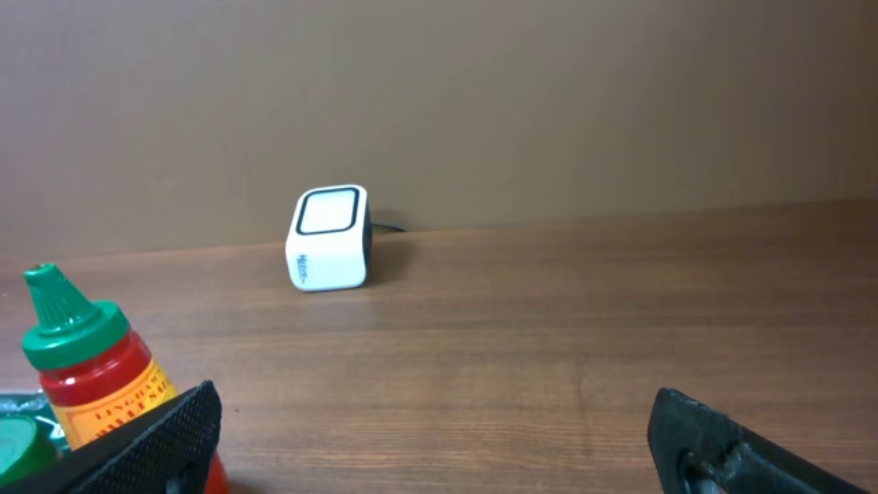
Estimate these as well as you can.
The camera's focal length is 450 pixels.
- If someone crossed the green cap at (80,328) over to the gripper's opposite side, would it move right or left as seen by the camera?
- Right
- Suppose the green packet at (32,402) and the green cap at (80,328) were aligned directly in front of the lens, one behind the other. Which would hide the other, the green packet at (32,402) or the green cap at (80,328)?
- The green cap
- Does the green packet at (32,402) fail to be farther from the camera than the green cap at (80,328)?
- No
